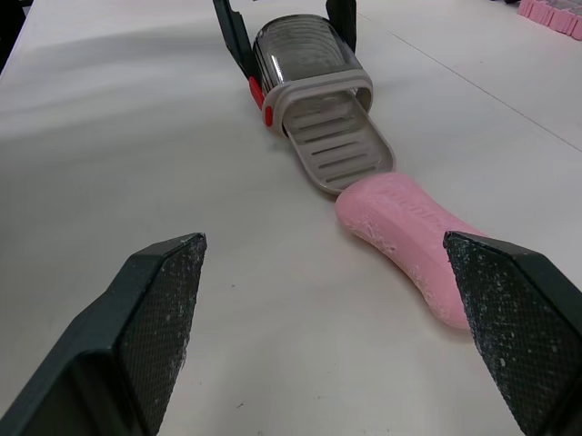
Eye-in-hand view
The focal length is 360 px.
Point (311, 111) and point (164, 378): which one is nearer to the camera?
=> Point (164, 378)
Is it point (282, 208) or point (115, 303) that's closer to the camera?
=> Point (115, 303)
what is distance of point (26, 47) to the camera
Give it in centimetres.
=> ~39.2 centimetres
